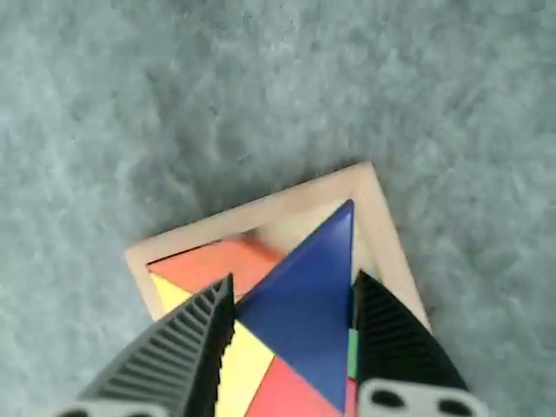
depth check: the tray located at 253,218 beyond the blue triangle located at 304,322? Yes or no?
Yes

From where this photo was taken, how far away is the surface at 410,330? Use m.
About 0.092 m

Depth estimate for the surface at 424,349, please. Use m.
About 0.086 m

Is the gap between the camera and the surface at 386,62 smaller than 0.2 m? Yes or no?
Yes

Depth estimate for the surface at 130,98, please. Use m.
About 0.167 m

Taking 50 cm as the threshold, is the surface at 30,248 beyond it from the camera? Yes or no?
No

